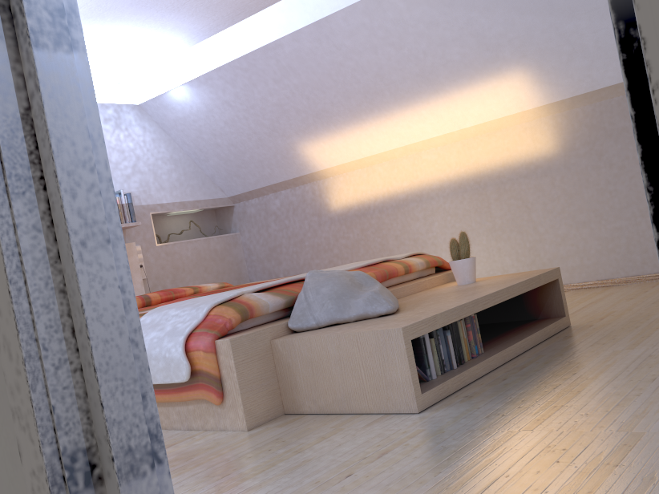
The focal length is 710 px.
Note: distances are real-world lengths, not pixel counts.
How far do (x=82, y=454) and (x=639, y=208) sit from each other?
4378 millimetres

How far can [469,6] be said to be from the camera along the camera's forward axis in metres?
4.52

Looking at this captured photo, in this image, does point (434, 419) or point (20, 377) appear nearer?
point (20, 377)

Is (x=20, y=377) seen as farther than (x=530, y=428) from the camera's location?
No

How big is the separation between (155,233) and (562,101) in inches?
139

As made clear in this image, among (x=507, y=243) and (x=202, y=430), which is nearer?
(x=202, y=430)

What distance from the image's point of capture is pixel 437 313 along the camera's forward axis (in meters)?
2.66

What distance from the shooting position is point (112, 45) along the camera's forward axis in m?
5.18

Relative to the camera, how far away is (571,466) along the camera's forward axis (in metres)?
1.70

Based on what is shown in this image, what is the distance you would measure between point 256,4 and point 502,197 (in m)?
2.24

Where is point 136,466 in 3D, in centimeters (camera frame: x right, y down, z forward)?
(-30, 34, 110)

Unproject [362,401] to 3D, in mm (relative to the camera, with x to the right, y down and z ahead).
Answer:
(122, 568, 2612)

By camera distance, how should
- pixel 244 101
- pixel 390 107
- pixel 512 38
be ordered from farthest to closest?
1. pixel 244 101
2. pixel 390 107
3. pixel 512 38

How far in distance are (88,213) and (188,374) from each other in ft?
5.81

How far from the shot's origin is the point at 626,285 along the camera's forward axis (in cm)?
471

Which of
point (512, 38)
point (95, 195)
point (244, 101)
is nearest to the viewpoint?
point (95, 195)

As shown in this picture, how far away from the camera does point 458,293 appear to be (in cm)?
326

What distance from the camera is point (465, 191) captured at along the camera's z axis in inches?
214

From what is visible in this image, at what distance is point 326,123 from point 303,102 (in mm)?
255

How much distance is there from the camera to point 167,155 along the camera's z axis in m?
6.47

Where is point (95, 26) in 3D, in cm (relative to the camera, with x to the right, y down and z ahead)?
(-156, -147, 475)

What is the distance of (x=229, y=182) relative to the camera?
6.77 meters

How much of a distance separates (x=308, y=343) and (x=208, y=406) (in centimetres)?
49
